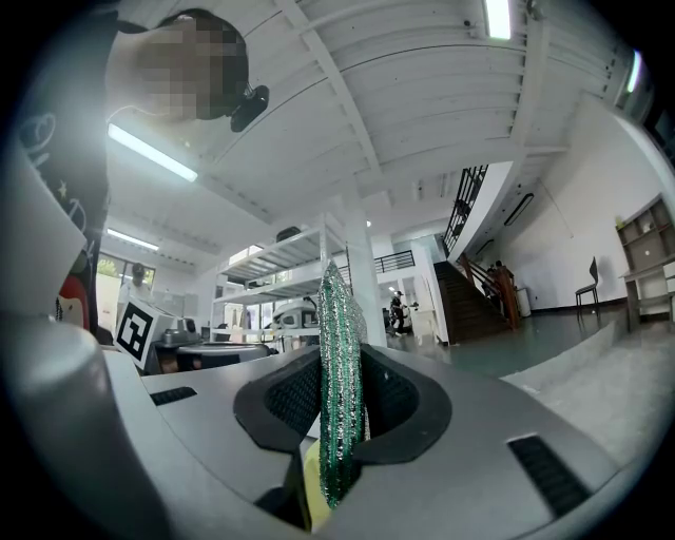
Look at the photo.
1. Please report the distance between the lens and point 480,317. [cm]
265.1 centimeters
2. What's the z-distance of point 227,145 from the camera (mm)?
1277 millimeters
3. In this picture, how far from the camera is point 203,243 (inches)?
116.6 inches
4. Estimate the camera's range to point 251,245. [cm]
310.6 centimeters
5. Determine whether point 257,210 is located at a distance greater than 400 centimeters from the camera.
No
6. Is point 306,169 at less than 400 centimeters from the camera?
Yes
